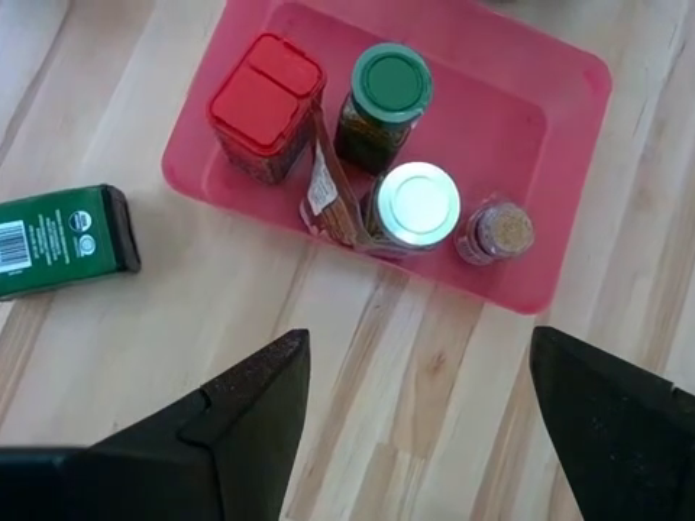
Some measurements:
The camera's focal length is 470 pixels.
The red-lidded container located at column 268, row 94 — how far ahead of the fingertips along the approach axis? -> 18.2 cm
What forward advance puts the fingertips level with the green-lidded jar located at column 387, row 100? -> 16.5 cm
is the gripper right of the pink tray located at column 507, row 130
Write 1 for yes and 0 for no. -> 0
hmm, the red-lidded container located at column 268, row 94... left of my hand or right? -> left
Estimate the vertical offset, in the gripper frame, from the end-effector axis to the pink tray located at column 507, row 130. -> 2.8 cm up
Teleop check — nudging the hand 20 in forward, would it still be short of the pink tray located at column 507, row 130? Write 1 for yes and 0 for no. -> 0
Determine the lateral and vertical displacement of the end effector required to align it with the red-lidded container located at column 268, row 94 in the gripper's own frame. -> 7.3 cm to the left and 5.6 cm up
